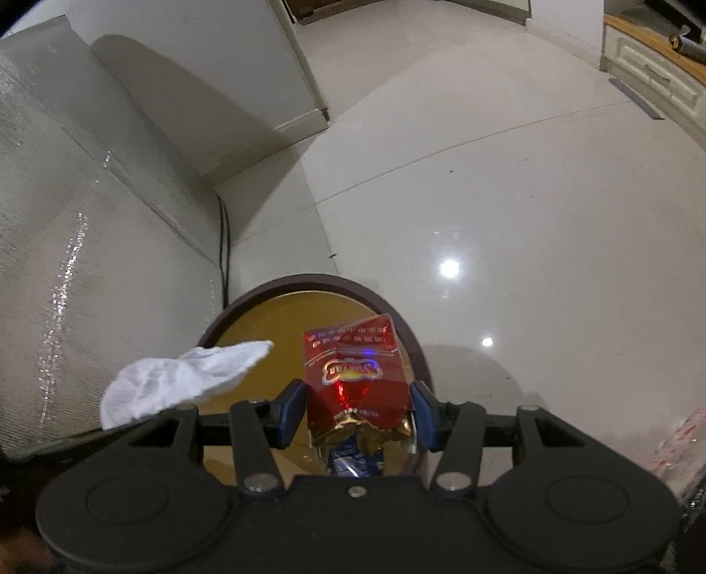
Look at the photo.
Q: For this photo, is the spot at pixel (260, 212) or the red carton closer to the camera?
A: the red carton
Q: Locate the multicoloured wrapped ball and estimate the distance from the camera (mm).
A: not in frame
